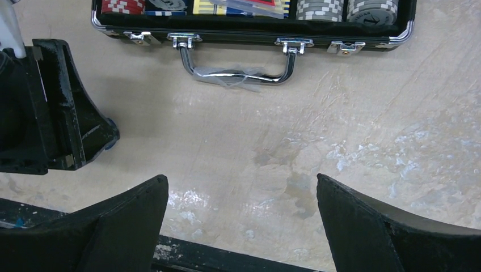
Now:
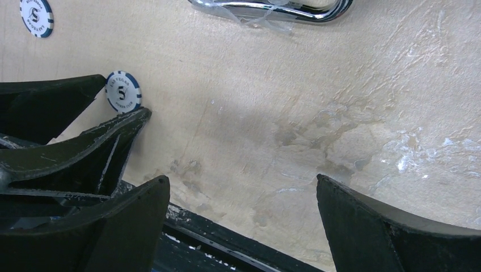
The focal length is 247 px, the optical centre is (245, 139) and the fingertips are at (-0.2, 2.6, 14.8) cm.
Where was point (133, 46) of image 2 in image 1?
[141, 105]
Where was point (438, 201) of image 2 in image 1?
[366, 187]
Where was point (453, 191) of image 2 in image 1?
[372, 178]
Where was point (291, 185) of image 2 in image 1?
[270, 196]
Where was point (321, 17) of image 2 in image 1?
[277, 80]
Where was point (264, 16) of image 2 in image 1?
[241, 81]
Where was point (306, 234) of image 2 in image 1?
[287, 236]
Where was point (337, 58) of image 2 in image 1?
[288, 103]
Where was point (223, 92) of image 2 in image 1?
[214, 132]
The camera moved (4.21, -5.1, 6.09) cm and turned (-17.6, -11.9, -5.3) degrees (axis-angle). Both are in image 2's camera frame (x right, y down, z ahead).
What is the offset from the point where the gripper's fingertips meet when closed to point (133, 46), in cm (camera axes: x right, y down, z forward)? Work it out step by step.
Match in image 1: (141, 105)
Lens distortion: small
With the camera's turn undone = (141, 105) rotated by (17.6, 11.9, 5.3) degrees = (198, 19)
Parallax in x = 198 - 133 = 65 px
Pixels from centre = 198 - 245 = -47 px
Depth = (focal length · move right - pixels from centre · move ahead) / parallax = (247 · 4.21 - (-47) · 6.09) / 65 = (1039.87 - (-286.23)) / 65 = 1326.1 / 65 = 20.4 cm
Right of the camera = (x - centre x) · depth / focal length = (133 - 245) · 20.4 / 247 = -9.3 cm
Down from the camera = (y - centre y) · depth / focal length = (46 - 139) · 20.4 / 247 = -7.7 cm
From the fingertips = (right, down, depth) - fingertips = (-9.3, -7.7, 20.4) - (-0.2, 2.6, 14.8) = (-9.1, -10.3, 5.6) cm
Is that point where the fingertips would close? no
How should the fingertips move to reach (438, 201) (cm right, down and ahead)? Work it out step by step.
Match in image 1: (366, 187)
Lens distortion: small
With the camera's turn undone = (366, 187) rotated by (17.6, 11.9, 5.3) degrees = (432, 126)
Parallax in y = 126 - 201 = -75 px
Pixels from centre = 126 - 139 = -13 px
Depth = (focal length · move down - pixels from centre · move ahead) / parallax = (247 · (-5.1) - (-13) · 6.09) / (-75) = (-1259.7 - (-79.17)) / (-75) = -1180.53 / (-75) = 15.7 cm
Right of the camera ≈ 12.5 cm
Down from the camera ≈ 4.0 cm
From the fingertips = (right, down, depth) - fingertips = (12.5, 4.0, 15.7) - (-0.2, 2.6, 14.8) = (12.7, 1.4, 0.9) cm
Is that point where the fingertips would close? no
